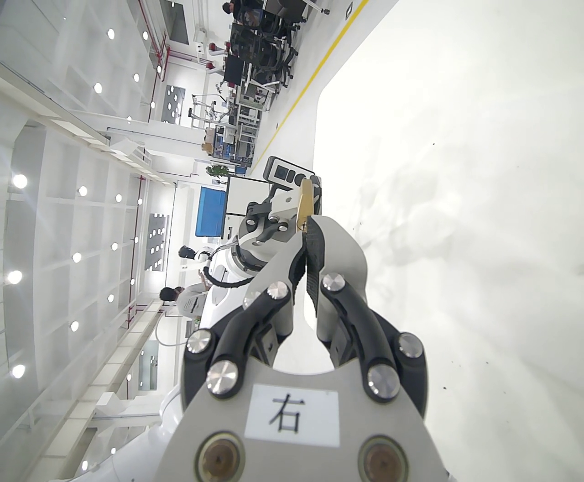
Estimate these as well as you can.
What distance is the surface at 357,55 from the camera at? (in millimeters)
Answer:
397
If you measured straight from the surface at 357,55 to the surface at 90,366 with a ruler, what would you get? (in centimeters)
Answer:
682.6
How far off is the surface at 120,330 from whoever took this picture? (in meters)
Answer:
5.378
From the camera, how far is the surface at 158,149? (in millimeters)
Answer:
4940
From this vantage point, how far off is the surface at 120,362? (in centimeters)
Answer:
458.7
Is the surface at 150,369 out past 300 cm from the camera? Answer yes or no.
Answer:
Yes.
